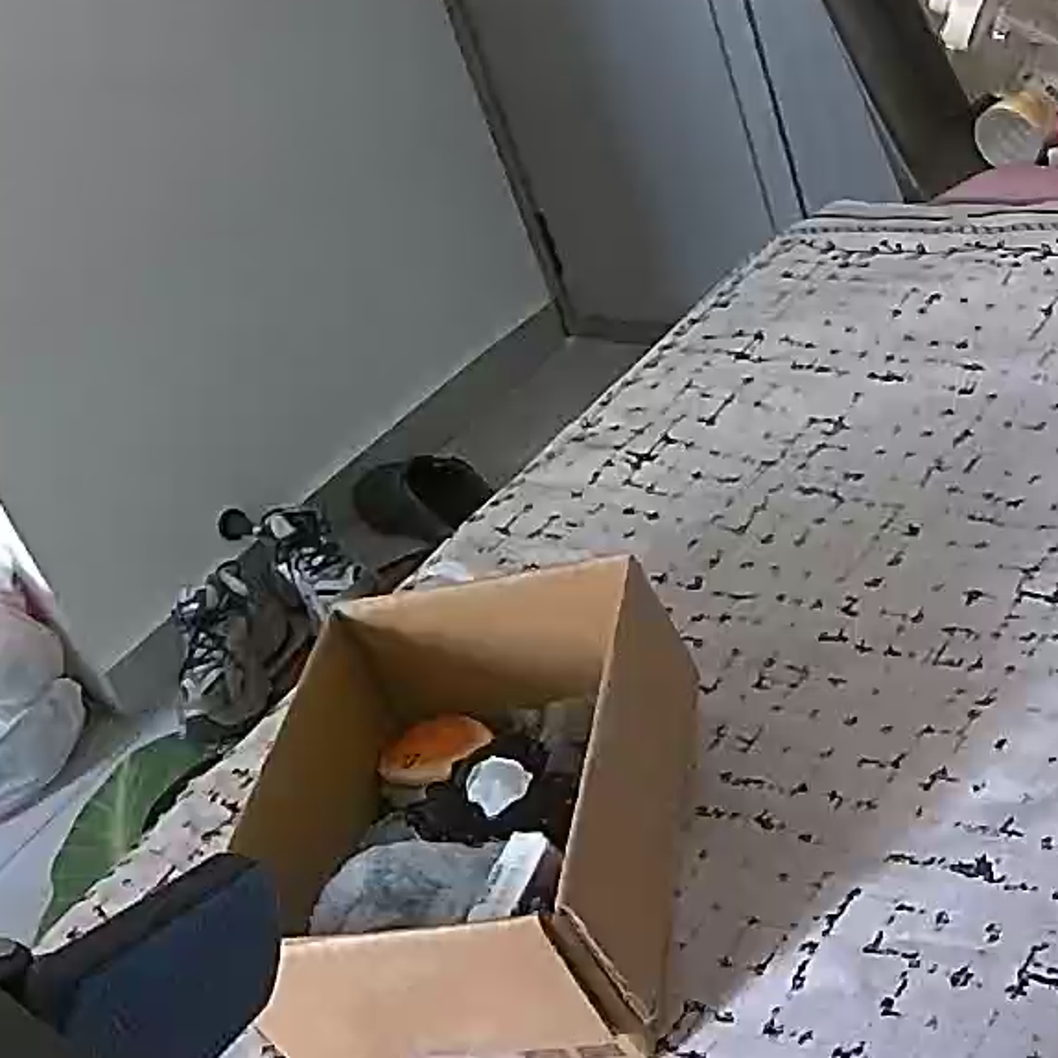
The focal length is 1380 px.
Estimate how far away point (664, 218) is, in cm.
189.4
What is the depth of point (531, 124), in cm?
193.3
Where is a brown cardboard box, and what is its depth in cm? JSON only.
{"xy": [564, 983], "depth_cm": 45.0}
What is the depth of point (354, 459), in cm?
185.4
